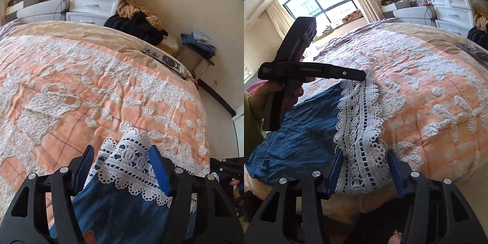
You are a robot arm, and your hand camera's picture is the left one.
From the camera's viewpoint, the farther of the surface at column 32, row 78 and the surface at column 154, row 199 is the surface at column 32, row 78.
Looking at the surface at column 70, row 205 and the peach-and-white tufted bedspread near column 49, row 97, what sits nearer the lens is the surface at column 70, row 205.
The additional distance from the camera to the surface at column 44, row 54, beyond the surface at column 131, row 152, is 3.1 inches.
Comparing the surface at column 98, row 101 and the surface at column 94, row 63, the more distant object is the surface at column 94, row 63.
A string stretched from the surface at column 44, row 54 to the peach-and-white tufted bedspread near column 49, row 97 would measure 5.7 inches.
